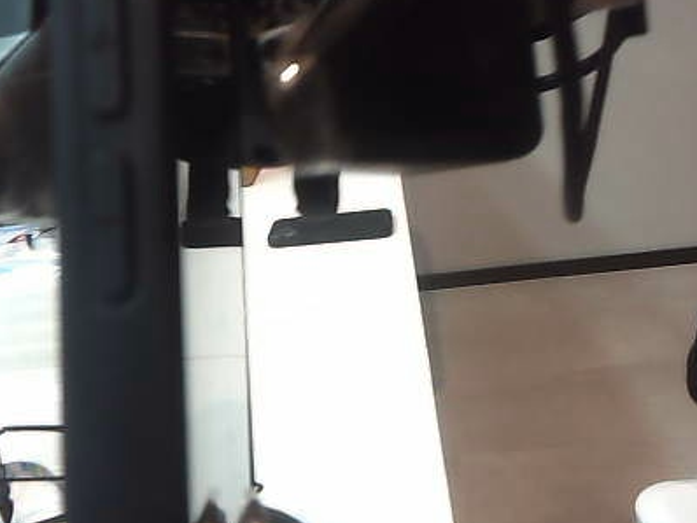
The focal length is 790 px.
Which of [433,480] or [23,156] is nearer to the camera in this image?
[23,156]

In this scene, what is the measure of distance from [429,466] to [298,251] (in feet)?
1.506

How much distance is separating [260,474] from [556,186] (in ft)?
6.450

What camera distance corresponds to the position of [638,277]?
2489 millimetres

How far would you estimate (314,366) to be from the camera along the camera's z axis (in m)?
0.746

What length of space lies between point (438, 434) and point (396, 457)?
1.62 inches

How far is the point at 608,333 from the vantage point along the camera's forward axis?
2.213 metres

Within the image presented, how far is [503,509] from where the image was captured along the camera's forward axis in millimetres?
1641

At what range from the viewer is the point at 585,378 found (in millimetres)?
2029

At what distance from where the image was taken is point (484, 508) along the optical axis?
165.1 centimetres

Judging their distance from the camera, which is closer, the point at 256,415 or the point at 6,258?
the point at 256,415

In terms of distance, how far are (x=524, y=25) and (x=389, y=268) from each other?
769mm

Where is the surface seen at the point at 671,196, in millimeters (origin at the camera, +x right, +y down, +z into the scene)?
(941, -193, 2421)

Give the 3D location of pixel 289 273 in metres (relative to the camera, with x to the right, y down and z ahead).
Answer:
(-0.070, 0.015, 0.951)

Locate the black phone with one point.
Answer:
[114,233]

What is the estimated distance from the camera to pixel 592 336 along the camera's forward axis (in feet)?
7.226

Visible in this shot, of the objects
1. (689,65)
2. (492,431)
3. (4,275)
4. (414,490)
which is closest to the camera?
(414,490)

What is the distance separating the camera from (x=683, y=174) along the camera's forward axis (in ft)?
7.832
